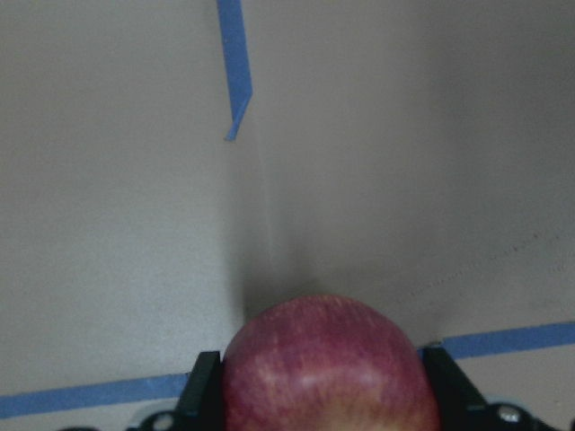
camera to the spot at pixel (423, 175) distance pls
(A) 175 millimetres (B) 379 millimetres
A
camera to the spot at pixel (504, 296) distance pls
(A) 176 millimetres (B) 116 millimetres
A
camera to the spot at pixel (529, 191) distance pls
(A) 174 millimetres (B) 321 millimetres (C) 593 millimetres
A
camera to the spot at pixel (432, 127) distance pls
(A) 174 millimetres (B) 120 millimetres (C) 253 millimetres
A
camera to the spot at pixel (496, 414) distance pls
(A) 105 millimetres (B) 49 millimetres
A
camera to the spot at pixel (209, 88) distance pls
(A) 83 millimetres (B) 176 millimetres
B
